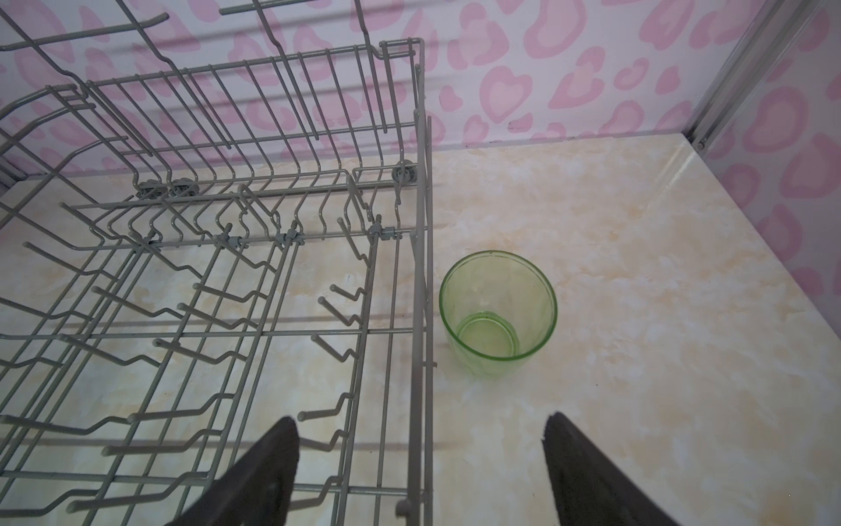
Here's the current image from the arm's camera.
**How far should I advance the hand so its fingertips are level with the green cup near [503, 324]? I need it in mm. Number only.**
174

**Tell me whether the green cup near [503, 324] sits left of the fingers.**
nope

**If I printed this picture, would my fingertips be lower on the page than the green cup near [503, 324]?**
yep

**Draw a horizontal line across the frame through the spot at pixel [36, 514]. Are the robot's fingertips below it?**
nope

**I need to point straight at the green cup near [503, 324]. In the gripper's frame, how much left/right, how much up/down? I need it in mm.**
right: 88 / down: 93

